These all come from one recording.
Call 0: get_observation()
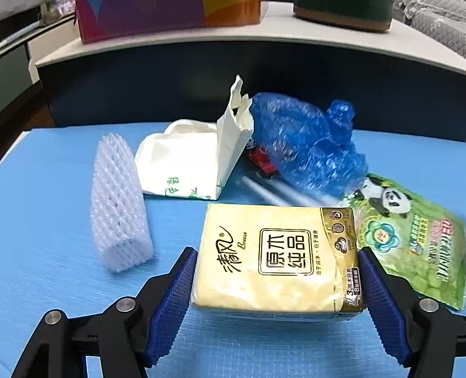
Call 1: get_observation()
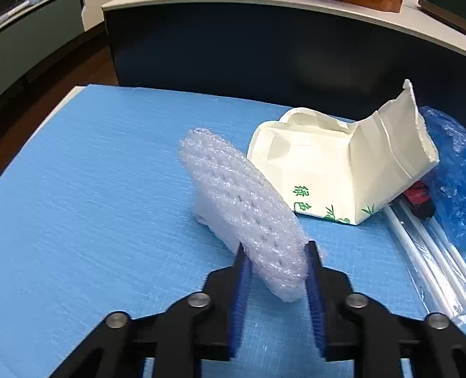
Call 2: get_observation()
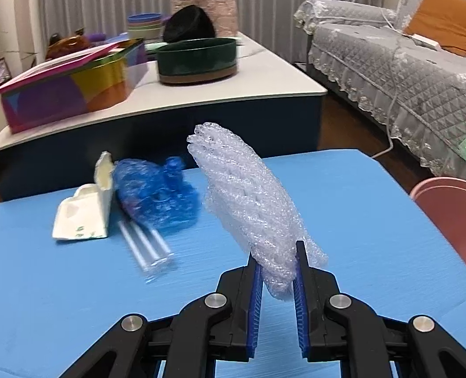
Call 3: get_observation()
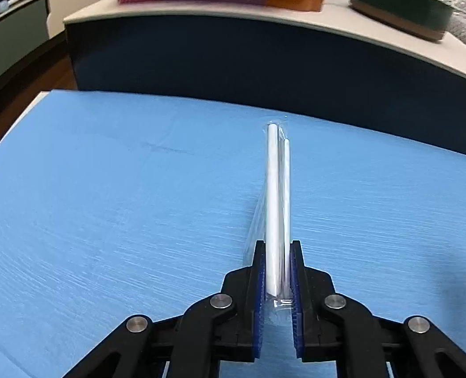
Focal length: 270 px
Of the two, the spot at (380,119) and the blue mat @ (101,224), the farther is the spot at (380,119).
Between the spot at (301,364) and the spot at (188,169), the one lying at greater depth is the spot at (188,169).
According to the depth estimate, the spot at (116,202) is 0.20 meters from the camera.
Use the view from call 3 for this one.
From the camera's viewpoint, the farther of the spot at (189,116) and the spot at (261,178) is the spot at (189,116).
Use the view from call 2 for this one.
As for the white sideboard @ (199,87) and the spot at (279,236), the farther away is the white sideboard @ (199,87).
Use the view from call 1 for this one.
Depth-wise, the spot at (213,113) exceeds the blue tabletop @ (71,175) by 0.04 meters.
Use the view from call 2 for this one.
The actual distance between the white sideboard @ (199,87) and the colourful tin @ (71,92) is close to 0.20 meters.
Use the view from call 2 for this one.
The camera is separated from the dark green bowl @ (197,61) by 0.38 meters.
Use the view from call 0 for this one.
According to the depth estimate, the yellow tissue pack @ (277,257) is 0.11 meters from the camera.
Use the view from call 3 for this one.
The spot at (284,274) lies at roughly 0.11 meters from the camera.
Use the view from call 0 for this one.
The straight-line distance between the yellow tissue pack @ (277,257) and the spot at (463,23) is 1.73 meters.
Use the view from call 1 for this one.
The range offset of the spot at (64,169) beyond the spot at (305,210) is 0.04 meters.
